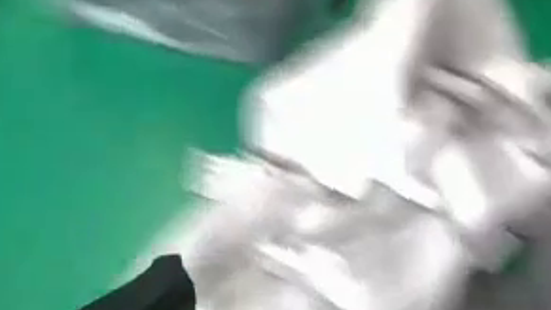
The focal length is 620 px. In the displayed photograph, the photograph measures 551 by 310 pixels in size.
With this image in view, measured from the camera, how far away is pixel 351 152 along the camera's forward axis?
16.95 inches

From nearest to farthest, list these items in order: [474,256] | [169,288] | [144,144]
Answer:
[169,288], [474,256], [144,144]

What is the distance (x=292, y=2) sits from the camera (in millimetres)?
514

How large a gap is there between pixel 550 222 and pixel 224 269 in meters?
0.229

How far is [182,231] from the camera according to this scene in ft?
1.437

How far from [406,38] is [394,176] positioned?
111 mm

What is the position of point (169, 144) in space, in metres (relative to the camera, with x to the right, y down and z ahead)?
(-0.085, -0.008, 0.510)

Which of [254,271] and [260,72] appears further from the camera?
[260,72]

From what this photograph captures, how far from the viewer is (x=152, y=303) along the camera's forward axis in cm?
8.5

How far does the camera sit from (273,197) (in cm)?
45.5

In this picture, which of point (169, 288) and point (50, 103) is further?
point (50, 103)

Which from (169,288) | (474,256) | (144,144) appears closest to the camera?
(169,288)

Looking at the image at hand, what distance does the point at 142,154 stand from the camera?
505 mm

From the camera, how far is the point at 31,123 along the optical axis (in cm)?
51.9

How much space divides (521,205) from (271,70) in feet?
0.806

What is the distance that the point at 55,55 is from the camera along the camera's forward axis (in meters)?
0.557

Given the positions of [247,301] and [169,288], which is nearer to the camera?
[169,288]

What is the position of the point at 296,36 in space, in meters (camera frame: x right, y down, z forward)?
(0.021, -0.109, 0.575)

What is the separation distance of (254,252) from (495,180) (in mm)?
183

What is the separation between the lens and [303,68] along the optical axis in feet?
1.550

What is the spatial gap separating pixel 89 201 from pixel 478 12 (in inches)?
13.40

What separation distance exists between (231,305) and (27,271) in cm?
15.5

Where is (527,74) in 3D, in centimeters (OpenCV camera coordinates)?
(19.7, -6.3, 46.6)
